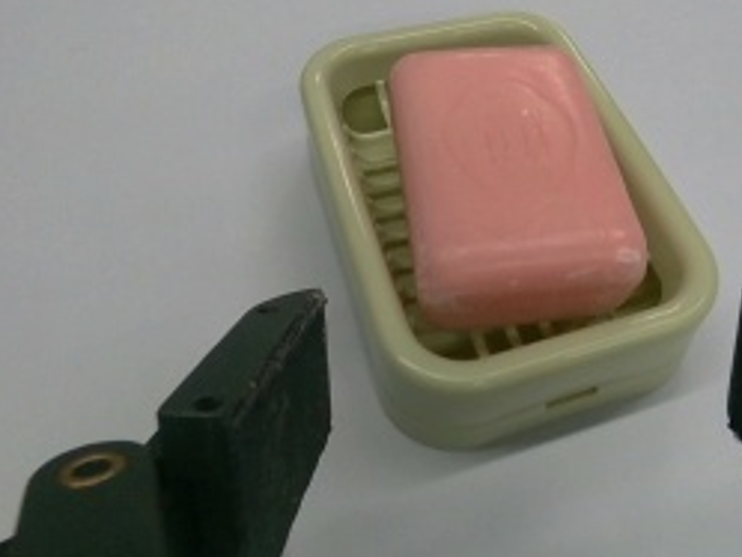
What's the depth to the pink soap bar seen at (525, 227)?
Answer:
143 millimeters
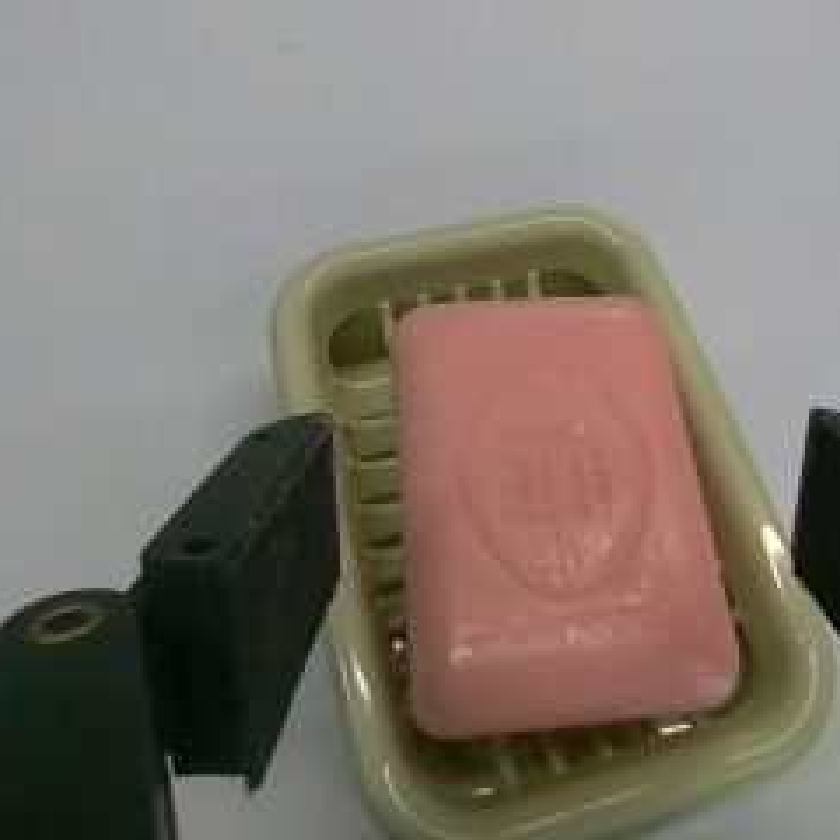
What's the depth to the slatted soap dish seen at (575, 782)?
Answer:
122 millimeters
